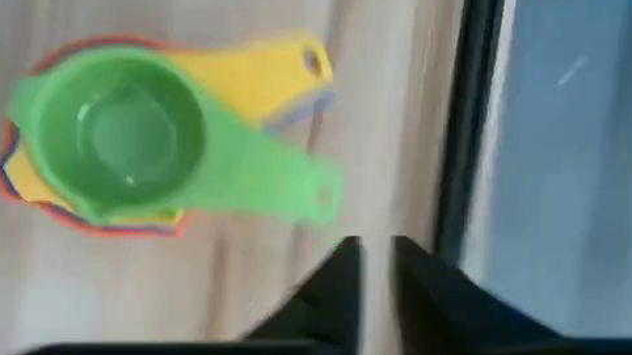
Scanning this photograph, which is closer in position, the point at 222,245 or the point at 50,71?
the point at 50,71

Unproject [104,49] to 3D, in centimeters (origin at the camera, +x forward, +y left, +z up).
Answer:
(16.9, 8.2, 5.0)

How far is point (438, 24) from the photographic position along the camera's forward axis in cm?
28.8

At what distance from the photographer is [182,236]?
0.241 meters

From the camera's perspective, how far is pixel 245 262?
0.252 m

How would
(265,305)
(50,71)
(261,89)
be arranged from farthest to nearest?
(265,305) → (261,89) → (50,71)

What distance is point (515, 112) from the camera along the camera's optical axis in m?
0.324

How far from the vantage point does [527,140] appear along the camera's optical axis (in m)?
0.330

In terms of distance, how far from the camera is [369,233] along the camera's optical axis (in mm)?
276

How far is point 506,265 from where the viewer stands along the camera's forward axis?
1.062ft

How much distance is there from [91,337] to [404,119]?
0.222m

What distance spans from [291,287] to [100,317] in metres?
0.104

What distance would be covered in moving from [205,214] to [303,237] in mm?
60

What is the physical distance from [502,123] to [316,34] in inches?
5.93

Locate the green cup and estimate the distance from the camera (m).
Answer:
(123, 134), 0.179 m

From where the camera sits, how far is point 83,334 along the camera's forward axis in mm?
227

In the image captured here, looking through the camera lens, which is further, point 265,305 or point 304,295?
point 265,305

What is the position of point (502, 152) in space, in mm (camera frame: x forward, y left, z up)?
(324, -146, 19)
